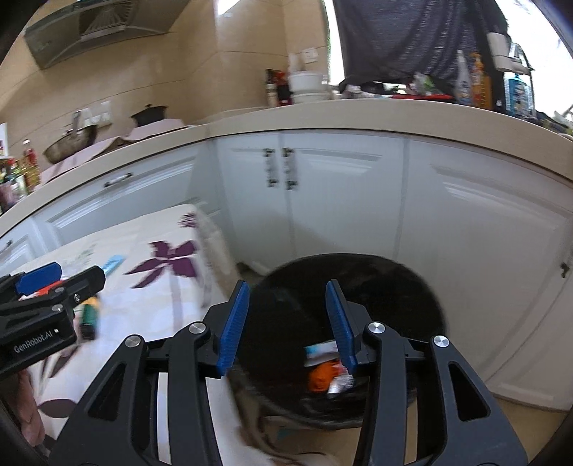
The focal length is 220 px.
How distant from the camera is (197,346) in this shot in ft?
0.22

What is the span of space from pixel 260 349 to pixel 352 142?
0.42 meters

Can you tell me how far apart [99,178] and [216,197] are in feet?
1.69

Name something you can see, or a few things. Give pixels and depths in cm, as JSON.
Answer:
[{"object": "black bin", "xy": [388, 287], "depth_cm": 32.3}, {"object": "orange wrapper", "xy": [321, 375], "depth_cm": 29.5}, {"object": "white cupboards", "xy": [341, 214], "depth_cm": 54.5}]

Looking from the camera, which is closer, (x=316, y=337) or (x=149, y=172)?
(x=316, y=337)

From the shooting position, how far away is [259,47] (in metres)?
0.85

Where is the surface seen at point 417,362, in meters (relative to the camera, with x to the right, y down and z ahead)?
(0.049, 0.048, 0.062)

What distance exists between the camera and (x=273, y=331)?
1.000 ft

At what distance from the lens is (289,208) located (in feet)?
2.23

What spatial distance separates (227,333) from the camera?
78mm

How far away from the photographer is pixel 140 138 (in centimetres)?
64.2

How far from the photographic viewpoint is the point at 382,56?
71.5 cm

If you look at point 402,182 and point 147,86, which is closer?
point 402,182

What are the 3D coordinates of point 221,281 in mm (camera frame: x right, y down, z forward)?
(-166, 123, 545)

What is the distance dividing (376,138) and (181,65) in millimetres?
1369

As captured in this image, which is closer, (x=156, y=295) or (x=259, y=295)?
(x=156, y=295)

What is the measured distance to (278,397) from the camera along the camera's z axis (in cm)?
26.6

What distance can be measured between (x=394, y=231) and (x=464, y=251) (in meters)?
0.17
